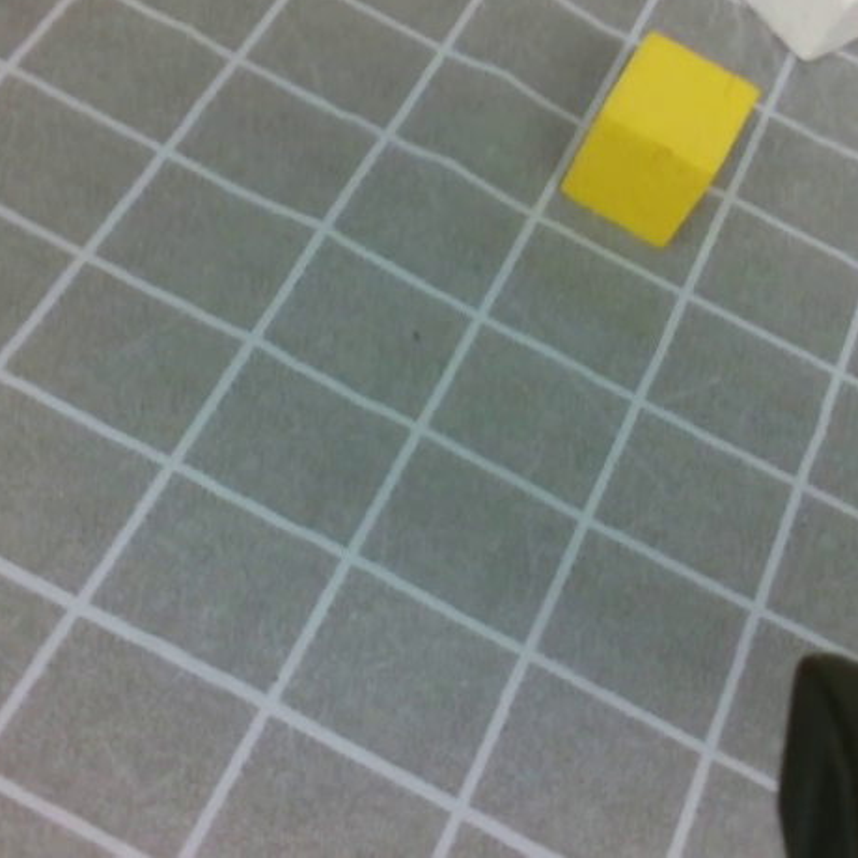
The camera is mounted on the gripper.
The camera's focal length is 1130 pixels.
The estimated width of the yellow cube at x=668, y=125 is 0.034 m.
Relative to the camera, the yellow cube at x=668, y=125 sits at a depth of 0.306 m.
